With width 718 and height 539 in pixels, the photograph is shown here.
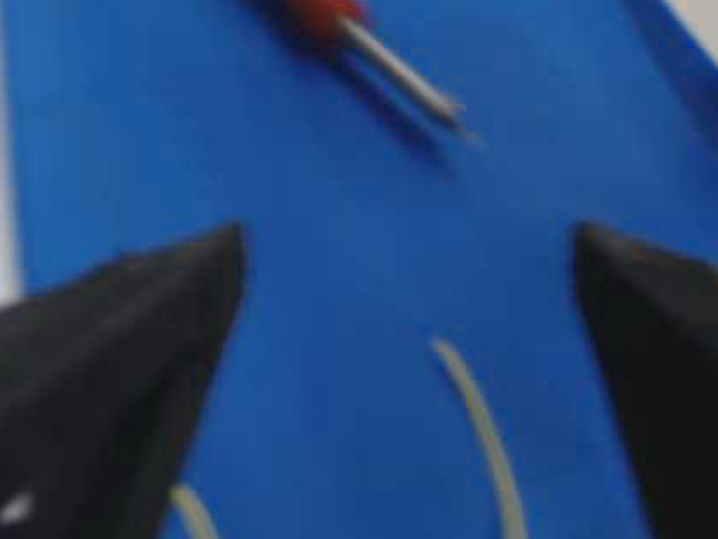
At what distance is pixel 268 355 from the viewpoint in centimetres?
39.2

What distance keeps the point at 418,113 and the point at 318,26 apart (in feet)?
0.194

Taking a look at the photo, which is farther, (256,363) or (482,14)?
(482,14)

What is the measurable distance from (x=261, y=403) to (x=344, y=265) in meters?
0.066

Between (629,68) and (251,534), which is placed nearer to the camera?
(251,534)

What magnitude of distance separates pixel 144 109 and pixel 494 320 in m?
0.178

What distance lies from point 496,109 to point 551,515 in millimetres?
191

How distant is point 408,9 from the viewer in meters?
0.517

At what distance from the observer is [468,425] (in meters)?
0.372

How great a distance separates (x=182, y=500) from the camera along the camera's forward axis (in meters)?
0.352

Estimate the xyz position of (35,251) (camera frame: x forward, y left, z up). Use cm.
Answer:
(42.2, 12.3, 0.7)

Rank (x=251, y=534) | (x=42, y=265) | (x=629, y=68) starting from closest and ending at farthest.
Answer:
(x=251, y=534) < (x=42, y=265) < (x=629, y=68)

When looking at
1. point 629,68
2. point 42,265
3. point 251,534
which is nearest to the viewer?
point 251,534

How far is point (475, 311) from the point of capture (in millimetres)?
403

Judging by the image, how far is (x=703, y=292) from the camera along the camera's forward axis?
0.118 metres

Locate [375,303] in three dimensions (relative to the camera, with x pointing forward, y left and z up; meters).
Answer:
(0.405, -0.006, -0.012)

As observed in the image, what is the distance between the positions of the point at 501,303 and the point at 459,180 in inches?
2.53

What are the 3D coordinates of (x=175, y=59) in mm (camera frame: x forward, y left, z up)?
(486, 82, 93)

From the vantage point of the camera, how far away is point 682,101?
48.2cm

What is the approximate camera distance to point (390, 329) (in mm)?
398

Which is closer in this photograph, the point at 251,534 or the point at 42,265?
the point at 251,534

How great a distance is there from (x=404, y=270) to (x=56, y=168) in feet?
0.492

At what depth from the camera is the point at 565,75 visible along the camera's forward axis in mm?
490
